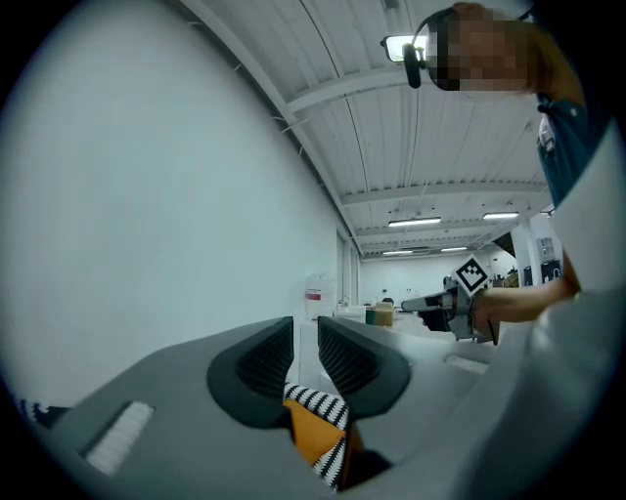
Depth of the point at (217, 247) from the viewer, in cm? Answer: 69.7 cm
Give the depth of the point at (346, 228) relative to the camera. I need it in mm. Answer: 4173 mm
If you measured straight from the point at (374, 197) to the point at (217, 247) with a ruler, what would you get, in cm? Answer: 274.7 cm
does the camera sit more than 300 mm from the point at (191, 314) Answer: Yes
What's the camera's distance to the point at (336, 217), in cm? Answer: 327.6 cm
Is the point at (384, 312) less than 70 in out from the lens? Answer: No
